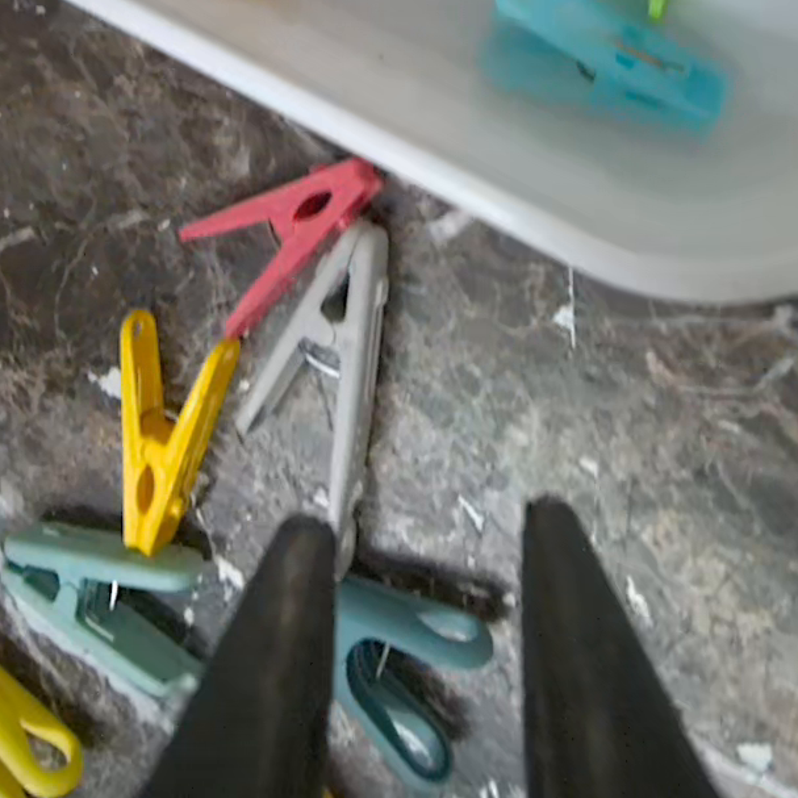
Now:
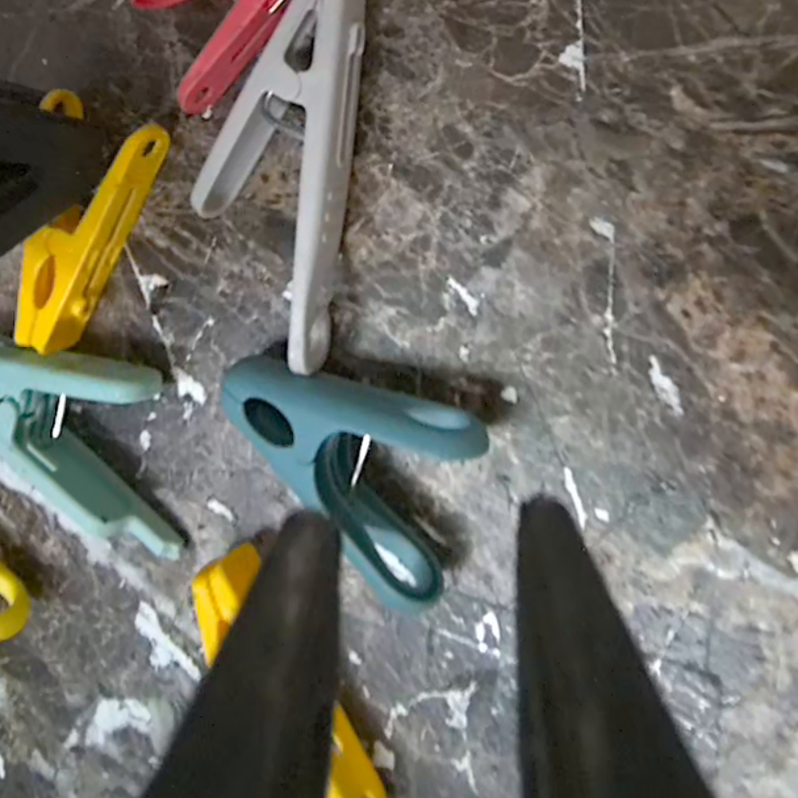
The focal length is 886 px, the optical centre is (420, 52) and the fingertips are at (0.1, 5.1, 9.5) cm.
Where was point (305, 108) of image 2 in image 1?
[338, 355]
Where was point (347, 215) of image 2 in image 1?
[371, 437]
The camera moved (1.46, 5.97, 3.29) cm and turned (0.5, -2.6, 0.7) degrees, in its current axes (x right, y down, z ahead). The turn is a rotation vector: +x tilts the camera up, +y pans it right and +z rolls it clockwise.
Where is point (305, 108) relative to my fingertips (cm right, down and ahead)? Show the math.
Same point in image 1: (338, 355)
Lens distortion: small, but non-square pixels can throw off triangulation
Depth ~ 18.2 cm
Right of the camera = (x - centre x) * depth / focal length = (305 - 420) * 18.2 / 886 = -2.4 cm
Down from the camera = (y - centre y) * depth / focal length = (108 - 52) * 18.2 / 886 = 1.2 cm
Offset = (right, down, depth) - fingertips = (-2.4, 1.2, 18.2) - (0.1, 5.1, 9.5) = (-2.5, -3.9, 8.7) cm
If I closed now, would that point be between the fingertips? no
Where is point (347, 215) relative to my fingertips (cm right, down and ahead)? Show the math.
Same point in image 1: (371, 437)
Lens distortion: small, but non-square pixels can throw off triangulation
Depth ~ 19.2 cm
Right of the camera ~ -1.6 cm
Down from the camera ~ 3.3 cm
Offset = (right, down, depth) - fingertips = (-1.6, 3.3, 19.2) - (0.1, 5.1, 9.5) = (-1.7, -1.8, 9.7) cm
If I closed now, would that point be between the fingertips? no
